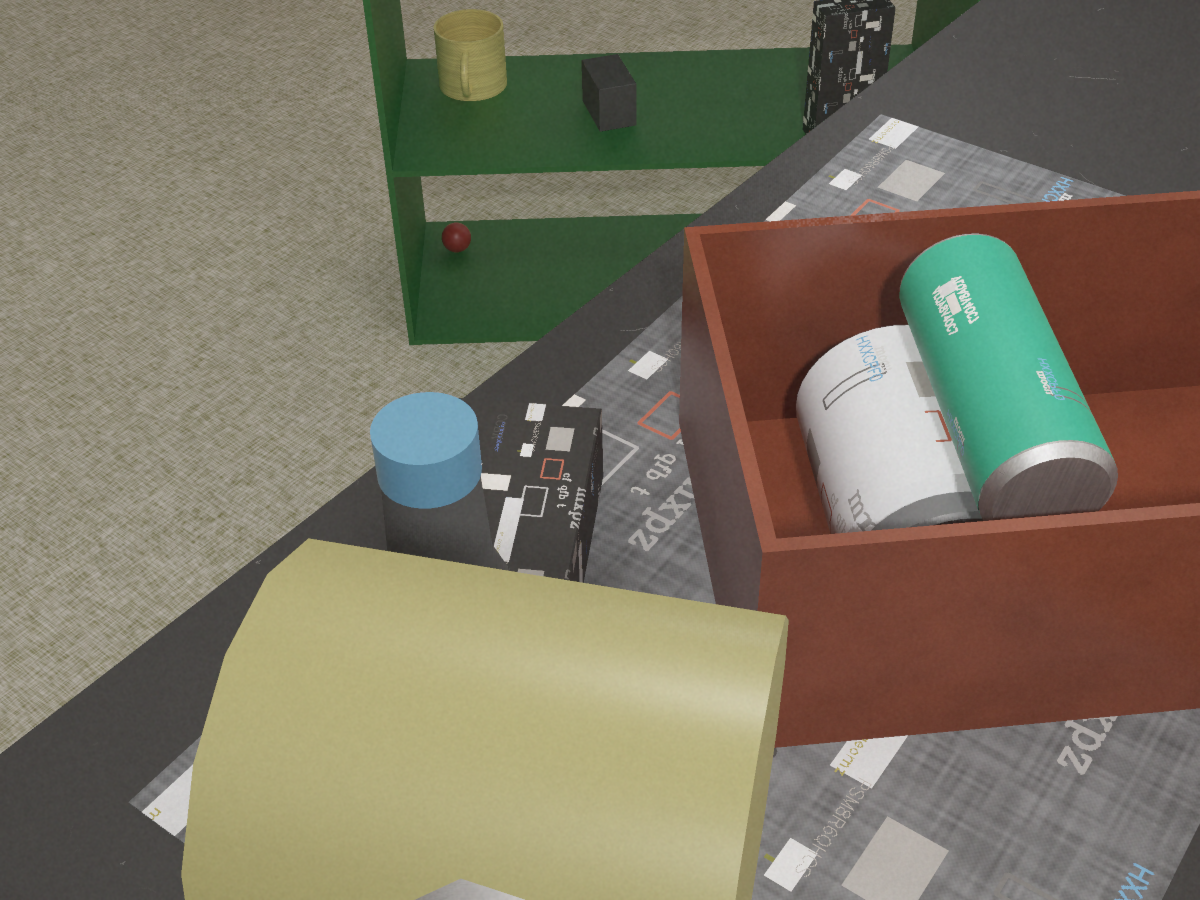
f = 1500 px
(1) Quick one: depth of the surface at 272,591 in metres? Leave out the unit.
Solution: 0.256
(2) How much more distant from the viewpoint is the surface at 549,323 than the can located at 1004,383 in metres? Leave out the unit.
Solution: 1.477
(3) Estimate the camera's range to the surface at 1174,269. I need it in metres. Leave out the unit.
Solution: 0.713
(4) Find the depth of the surface at 219,392. I need it in metres. Leave out the unit.
Solution: 1.971
